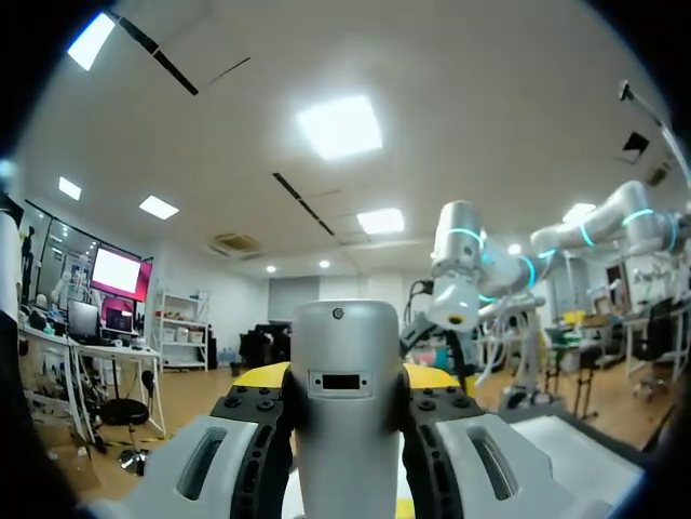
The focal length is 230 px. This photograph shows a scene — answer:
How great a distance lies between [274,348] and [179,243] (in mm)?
3138

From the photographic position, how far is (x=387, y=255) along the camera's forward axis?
444.7 centimetres

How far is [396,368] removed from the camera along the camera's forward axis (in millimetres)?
87

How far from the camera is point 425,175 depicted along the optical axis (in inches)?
90.04

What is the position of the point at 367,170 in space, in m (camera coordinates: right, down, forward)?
(0.171, -1.028, 2.259)

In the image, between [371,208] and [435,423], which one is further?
[371,208]

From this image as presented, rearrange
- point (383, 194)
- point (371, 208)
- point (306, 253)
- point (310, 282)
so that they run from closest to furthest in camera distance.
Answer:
point (383, 194) < point (371, 208) < point (306, 253) < point (310, 282)

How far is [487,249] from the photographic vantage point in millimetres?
406

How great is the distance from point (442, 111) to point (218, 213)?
3.105 meters

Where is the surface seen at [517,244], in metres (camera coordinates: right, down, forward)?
(3.260, -0.449, 3.612)

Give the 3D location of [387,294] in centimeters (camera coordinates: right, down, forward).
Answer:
(77.7, 58.4, 492.1)

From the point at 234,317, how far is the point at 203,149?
4.183 m

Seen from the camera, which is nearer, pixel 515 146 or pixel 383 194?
pixel 515 146

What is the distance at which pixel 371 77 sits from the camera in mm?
1203

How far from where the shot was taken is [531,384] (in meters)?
1.400

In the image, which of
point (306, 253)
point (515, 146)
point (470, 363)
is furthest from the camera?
point (306, 253)

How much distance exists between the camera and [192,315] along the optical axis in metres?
3.906

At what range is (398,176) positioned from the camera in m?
2.340

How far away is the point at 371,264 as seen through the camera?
491.2 cm

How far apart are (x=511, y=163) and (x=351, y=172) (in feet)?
5.906

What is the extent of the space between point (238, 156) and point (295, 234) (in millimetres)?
1904

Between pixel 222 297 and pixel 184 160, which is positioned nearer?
pixel 184 160

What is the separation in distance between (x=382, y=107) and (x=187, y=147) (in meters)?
1.896
